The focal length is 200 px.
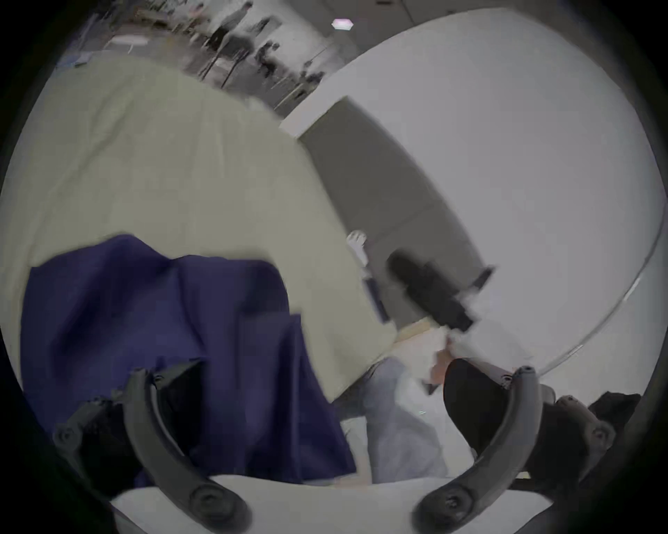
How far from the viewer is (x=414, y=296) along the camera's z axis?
20.5 centimetres

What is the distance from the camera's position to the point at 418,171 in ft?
2.123

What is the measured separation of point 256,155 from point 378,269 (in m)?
0.568

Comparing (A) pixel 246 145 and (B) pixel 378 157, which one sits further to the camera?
(B) pixel 378 157

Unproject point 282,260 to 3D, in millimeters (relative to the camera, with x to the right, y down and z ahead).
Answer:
(-107, -15, 398)

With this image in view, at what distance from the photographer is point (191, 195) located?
0.885ft

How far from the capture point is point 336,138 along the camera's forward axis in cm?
82.4

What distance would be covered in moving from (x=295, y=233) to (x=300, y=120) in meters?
1.128

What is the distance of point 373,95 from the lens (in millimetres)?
826

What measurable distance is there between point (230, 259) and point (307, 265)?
8.27 inches

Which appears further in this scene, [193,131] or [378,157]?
[378,157]

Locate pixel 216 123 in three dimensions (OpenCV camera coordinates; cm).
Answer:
(-35.3, -43.5, 42.0)

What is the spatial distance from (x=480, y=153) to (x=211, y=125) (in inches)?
37.06

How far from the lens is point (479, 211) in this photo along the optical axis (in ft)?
1.867

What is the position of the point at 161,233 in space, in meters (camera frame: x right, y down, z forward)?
(-0.238, -0.047, 0.202)

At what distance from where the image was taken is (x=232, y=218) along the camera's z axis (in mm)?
335

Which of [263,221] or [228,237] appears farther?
[263,221]

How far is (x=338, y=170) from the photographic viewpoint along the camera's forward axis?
809 millimetres

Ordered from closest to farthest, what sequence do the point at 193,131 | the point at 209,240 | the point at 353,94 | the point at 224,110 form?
the point at 209,240 → the point at 193,131 → the point at 224,110 → the point at 353,94

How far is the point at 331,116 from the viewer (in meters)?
0.846

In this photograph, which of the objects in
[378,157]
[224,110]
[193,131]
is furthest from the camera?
[378,157]

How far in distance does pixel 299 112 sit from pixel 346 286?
1342 mm

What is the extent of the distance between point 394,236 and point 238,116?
0.766 meters
